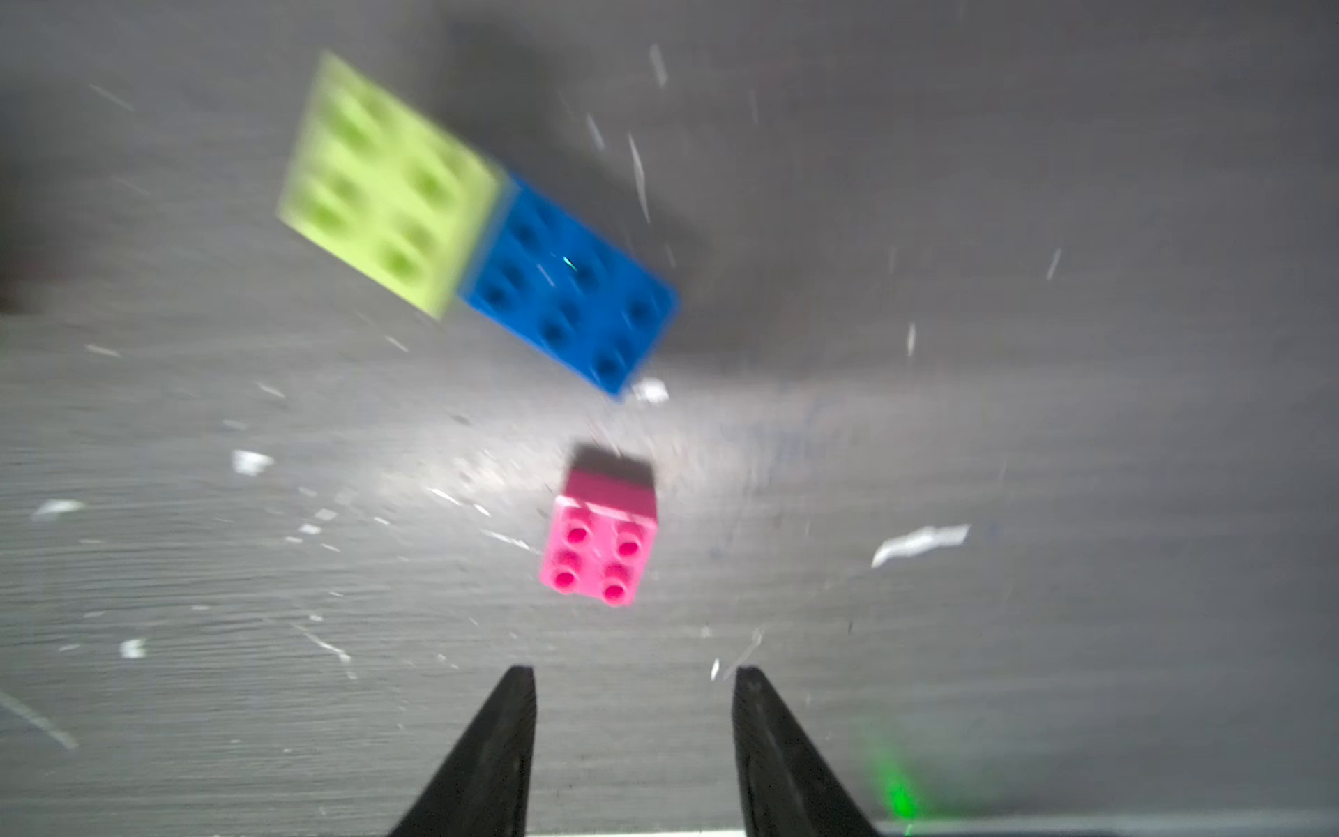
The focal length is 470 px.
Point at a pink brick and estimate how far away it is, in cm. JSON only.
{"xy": [602, 533], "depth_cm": 14.4}
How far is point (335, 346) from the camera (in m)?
0.143
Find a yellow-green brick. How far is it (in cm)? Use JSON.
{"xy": [392, 193], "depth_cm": 9.1}
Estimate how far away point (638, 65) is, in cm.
11.8
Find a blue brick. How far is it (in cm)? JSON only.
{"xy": [555, 286], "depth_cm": 11.6}
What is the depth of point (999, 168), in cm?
12.6
